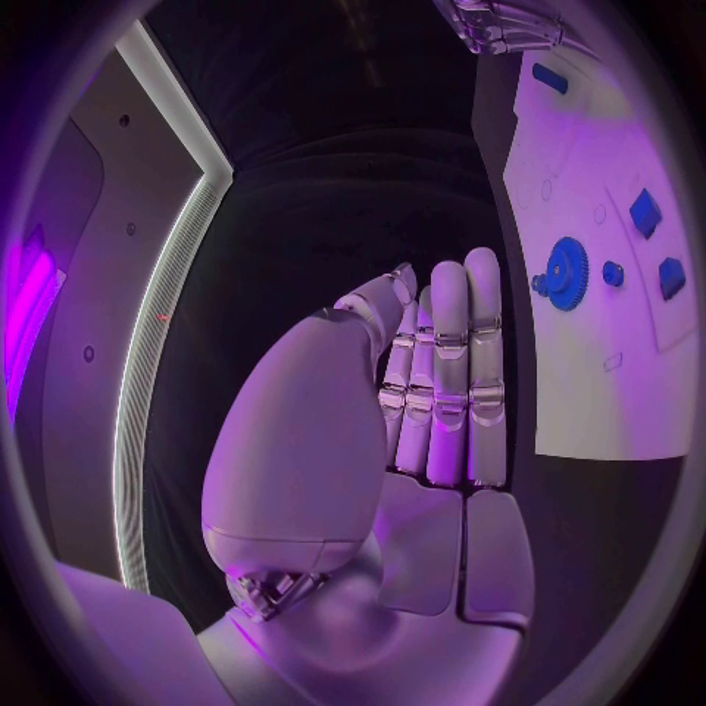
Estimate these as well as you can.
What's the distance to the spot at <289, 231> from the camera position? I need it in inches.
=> approximately 33.8 inches
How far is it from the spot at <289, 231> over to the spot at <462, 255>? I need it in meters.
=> approximately 0.753 meters
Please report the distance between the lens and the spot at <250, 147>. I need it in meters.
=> approximately 1.052 meters
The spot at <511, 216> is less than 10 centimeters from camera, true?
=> no
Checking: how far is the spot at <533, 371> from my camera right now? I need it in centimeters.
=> approximately 21.9 centimeters
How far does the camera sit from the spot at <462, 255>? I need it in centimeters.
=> approximately 61.8 centimeters
